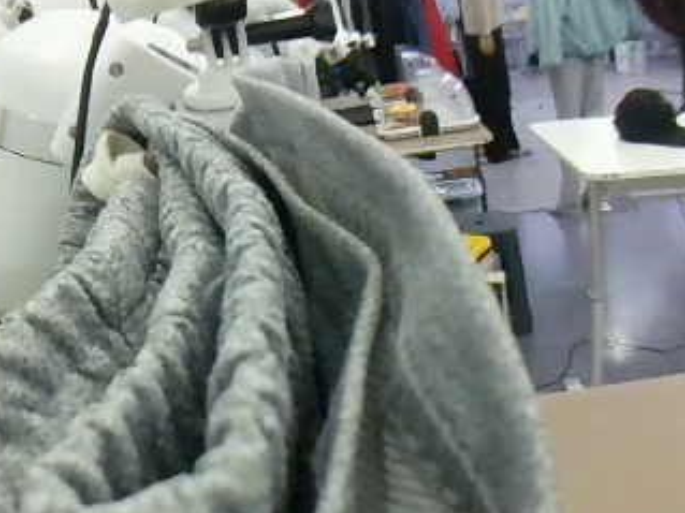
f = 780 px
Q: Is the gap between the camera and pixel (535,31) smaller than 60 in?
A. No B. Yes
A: A. No
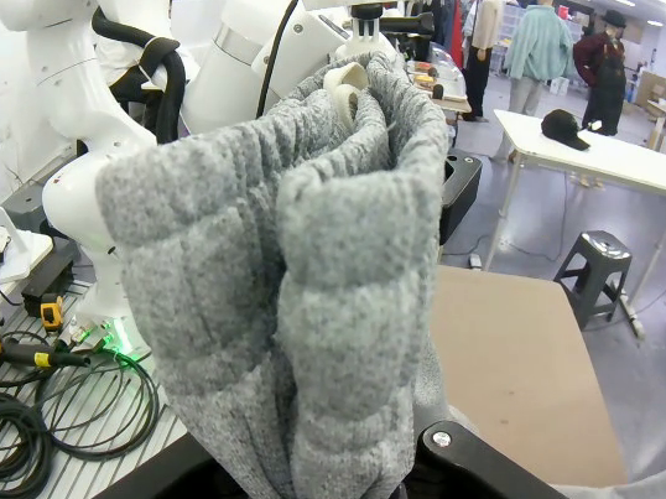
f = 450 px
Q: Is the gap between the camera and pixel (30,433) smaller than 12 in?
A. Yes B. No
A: B. No
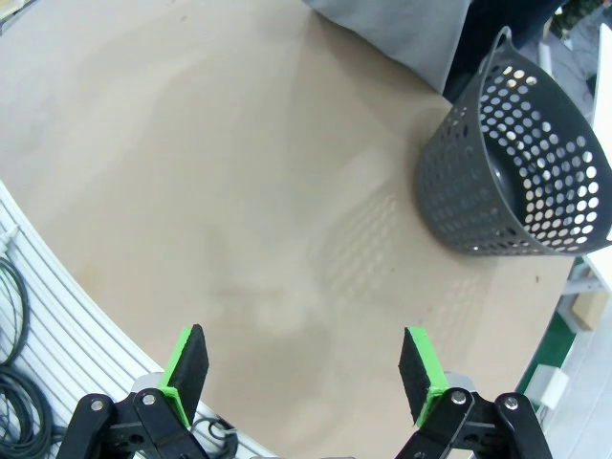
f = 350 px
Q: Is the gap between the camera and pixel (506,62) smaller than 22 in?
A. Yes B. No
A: A. Yes
